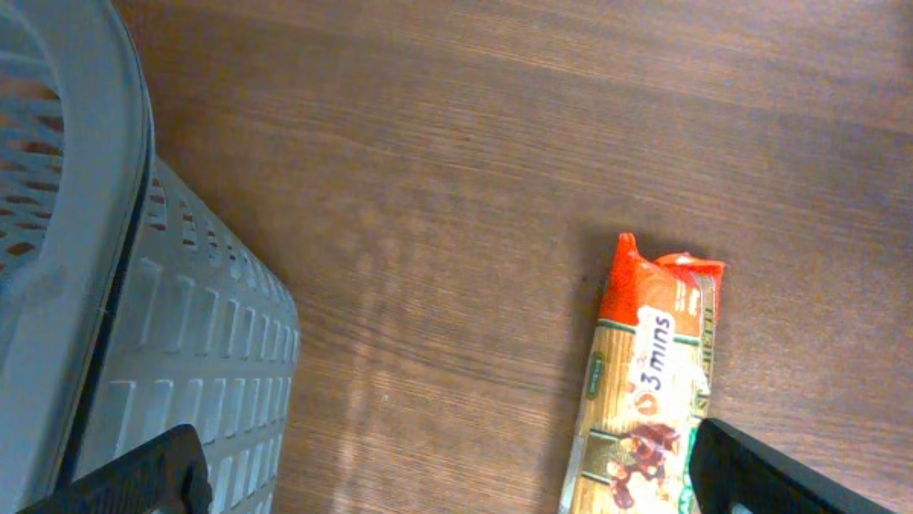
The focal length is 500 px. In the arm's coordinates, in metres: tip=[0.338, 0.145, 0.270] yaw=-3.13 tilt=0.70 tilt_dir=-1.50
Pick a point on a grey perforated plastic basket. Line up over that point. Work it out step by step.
Grey perforated plastic basket: pixel (133, 336)
Going straight down, the gripper lands at: (470, 411)
Error right in the image ≈ -0.099 m
Error up in the image ≈ 0.027 m
Image right, in the arm's axes = (cos(yaw), sin(yaw)) = (cos(-3.13), sin(-3.13)) = (-1.000, -0.012)
Image up, in the arm's axes = (-sin(yaw), cos(yaw)) = (0.012, -1.000)
Move = error right · image right + error up · image up = -0.099 · (-1.000, -0.012) + 0.027 · (0.012, -1.000) = (0.099, -0.026) m
Target = tip + move = (0.338, 0.145) + (0.099, -0.026) = (0.437, 0.119) m
Length of the move = √(0.099² + (-0.026)²) = 0.102 m
Already lined up (within 0.02 m)? 0.102 ≥ 0.02, so no
